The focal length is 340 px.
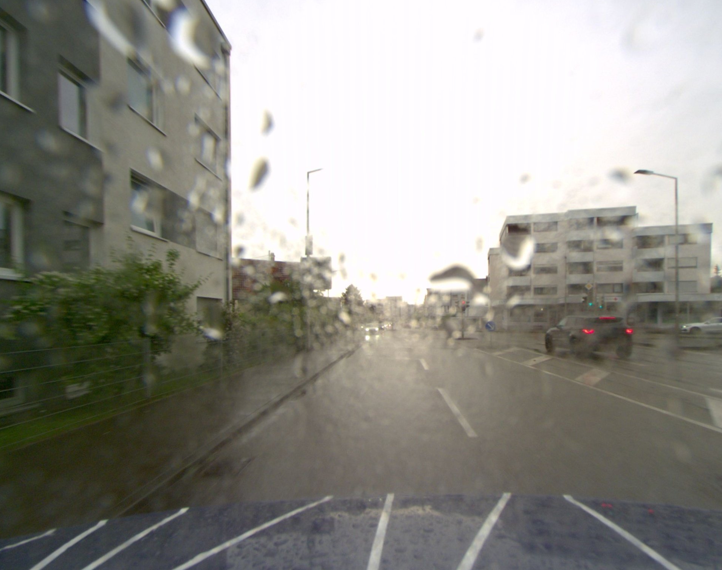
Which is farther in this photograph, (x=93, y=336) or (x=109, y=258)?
(x=109, y=258)

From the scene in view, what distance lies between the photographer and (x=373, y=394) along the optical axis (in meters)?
7.48

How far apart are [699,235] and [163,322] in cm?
5259

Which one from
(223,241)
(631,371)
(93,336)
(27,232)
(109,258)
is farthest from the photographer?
(223,241)

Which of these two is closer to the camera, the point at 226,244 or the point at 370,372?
the point at 370,372

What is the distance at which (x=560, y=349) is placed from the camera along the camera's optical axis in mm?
13373

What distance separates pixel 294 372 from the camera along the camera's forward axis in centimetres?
1026

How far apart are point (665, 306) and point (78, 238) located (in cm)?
4563

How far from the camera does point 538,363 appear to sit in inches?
440

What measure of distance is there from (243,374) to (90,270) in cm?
433

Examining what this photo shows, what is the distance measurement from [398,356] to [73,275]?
36.8 feet

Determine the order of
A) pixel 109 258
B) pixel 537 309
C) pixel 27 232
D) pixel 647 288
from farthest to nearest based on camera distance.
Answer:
pixel 537 309, pixel 647 288, pixel 109 258, pixel 27 232

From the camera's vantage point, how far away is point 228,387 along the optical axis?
8072mm

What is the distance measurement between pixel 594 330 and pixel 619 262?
124 ft

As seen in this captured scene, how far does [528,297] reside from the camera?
143 ft

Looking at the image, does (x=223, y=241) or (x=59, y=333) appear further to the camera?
(x=223, y=241)

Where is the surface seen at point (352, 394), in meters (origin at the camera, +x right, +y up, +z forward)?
(-0.16, -2.47, 7.55)

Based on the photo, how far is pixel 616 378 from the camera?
824 cm

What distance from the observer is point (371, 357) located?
15018 mm

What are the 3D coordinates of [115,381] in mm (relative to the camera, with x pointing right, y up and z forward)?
(-4001, -1617, 5939)

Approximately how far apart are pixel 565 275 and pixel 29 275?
48.4 m

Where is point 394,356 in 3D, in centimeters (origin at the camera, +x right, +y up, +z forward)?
(156, -317, 1477)

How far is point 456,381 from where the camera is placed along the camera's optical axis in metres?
8.57
